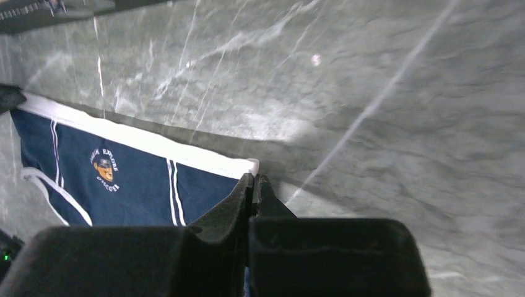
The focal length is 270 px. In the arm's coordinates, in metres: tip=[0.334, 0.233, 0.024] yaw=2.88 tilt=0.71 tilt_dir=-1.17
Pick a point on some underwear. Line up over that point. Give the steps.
Underwear: pixel (115, 176)
Spot straight below the gripper: (267, 172)
Error right in the picture ≈ -0.141 m
Error up in the picture ≈ -0.029 m
Picture right, in the arm's axes = (cos(yaw), sin(yaw)) = (cos(2.88), sin(2.88)) = (-0.966, 0.259)
Picture up, in the arm's axes = (-sin(yaw), cos(yaw)) = (-0.259, -0.966)
Move = error right × picture right + error up × picture up = -0.141 × (-0.966, 0.259) + (-0.029) × (-0.259, -0.966) = (0.144, -0.009) m
Target = tip + move = (0.334, 0.233) + (0.144, -0.009) = (0.478, 0.224) m
Length of the move = √(0.144² + (-0.009)²) = 0.144 m
Lined up already (within 0.02 m)? 0.144 ≥ 0.02, so no
